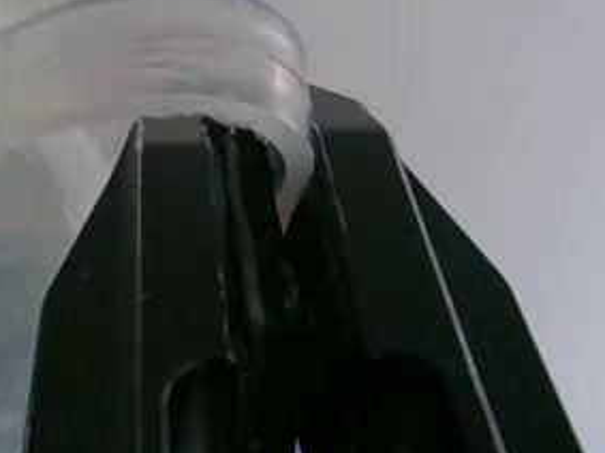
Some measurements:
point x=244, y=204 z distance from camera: 2.8 in
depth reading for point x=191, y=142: 2.8 in
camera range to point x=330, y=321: 2.5 in
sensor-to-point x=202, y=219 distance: 2.6 in
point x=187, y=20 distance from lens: 2.9 in
